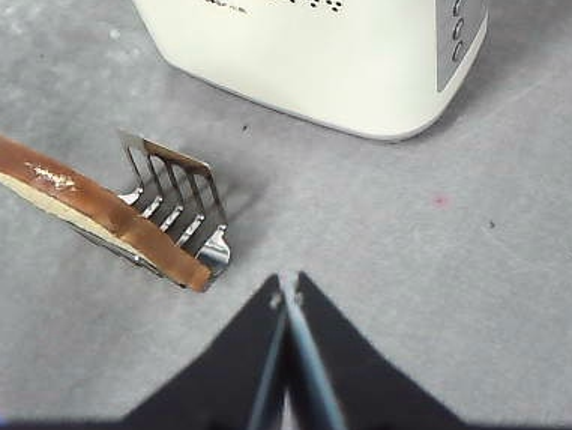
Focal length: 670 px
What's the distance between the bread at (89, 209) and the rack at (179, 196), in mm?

approximately 155 mm

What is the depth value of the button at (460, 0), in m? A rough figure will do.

approximately 0.40 m

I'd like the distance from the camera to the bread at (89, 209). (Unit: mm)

approximately 334 mm

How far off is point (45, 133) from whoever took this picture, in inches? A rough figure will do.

approximately 22 in

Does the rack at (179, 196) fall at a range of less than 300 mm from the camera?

no

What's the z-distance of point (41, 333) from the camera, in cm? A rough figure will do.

approximately 47 cm

